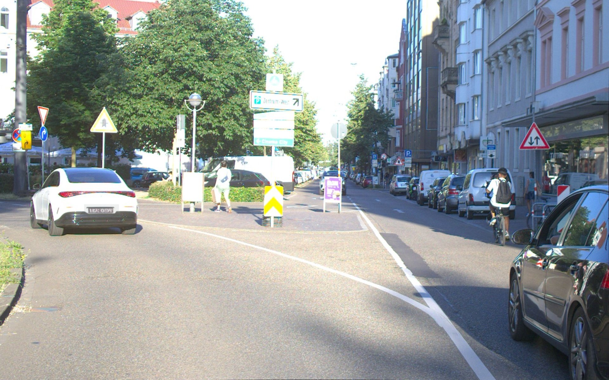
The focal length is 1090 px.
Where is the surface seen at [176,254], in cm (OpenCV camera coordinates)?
(-222, 120, 1912)

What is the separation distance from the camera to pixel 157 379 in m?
8.01

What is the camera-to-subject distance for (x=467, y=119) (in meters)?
75.8

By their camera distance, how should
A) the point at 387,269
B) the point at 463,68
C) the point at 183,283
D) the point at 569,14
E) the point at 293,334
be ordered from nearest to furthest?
the point at 293,334 → the point at 183,283 → the point at 387,269 → the point at 569,14 → the point at 463,68

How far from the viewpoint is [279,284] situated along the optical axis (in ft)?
47.9

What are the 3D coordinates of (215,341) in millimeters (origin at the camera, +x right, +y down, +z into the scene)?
(-779, 1385, 9737)

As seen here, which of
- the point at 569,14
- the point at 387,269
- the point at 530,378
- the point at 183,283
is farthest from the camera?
the point at 569,14

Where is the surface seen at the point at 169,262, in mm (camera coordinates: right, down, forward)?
(-2171, 1230, 17736)

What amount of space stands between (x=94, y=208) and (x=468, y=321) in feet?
40.7

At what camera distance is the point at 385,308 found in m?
12.1

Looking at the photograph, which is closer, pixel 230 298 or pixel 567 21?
pixel 230 298

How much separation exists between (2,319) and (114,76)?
1567 inches

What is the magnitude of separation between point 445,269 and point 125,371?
33.0ft

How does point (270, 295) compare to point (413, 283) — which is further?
point (413, 283)

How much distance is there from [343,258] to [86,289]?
20.6ft

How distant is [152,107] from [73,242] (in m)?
26.9

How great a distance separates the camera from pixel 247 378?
801 centimetres

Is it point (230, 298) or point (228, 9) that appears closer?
point (230, 298)

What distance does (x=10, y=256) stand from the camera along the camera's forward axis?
688 inches

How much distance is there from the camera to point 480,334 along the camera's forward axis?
10475 millimetres

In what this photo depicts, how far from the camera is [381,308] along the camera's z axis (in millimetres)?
12159

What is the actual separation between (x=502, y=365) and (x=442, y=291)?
5556 mm

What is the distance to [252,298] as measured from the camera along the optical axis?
42.8 ft
